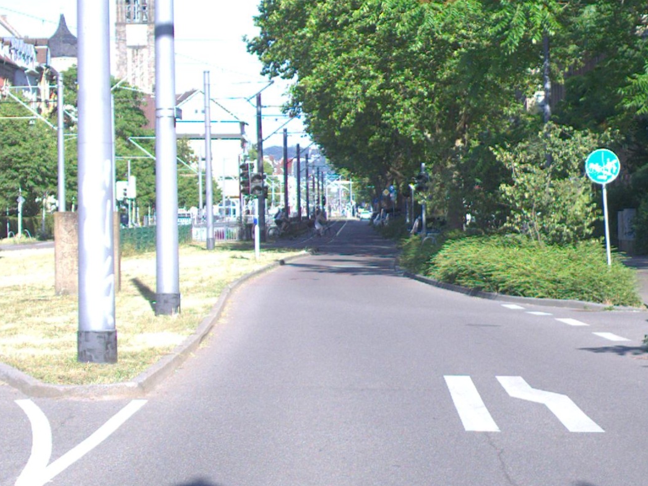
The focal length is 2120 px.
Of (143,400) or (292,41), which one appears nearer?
(143,400)

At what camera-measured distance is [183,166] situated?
30.2 metres

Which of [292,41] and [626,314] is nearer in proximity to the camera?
[626,314]

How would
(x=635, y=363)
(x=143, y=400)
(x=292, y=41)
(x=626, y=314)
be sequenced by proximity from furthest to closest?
(x=292, y=41)
(x=626, y=314)
(x=635, y=363)
(x=143, y=400)

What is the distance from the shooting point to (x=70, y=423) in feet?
51.0

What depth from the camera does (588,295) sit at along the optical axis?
36.1 meters

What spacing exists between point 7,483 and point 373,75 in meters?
61.4

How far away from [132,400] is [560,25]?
3093 centimetres

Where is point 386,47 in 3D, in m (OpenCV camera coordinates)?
(2.10, -6.51, 71.41)

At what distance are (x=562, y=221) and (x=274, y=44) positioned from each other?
37232 millimetres

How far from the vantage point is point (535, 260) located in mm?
38435

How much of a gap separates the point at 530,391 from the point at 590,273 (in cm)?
1797

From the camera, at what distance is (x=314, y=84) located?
7475 centimetres

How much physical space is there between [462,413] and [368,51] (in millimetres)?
55082

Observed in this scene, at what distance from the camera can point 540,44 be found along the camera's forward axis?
154 feet

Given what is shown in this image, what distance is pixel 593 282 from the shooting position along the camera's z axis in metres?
36.1

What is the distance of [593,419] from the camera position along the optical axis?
1619 centimetres

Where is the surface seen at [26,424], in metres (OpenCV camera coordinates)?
(-2.17, 1.31, 15.59)

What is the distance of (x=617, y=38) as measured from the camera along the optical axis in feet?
138

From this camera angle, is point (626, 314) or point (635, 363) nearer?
point (635, 363)

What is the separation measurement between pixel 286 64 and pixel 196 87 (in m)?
47.8

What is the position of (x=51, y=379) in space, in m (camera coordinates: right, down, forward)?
(-2.32, 1.16, 18.22)

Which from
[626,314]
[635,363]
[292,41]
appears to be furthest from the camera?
[292,41]
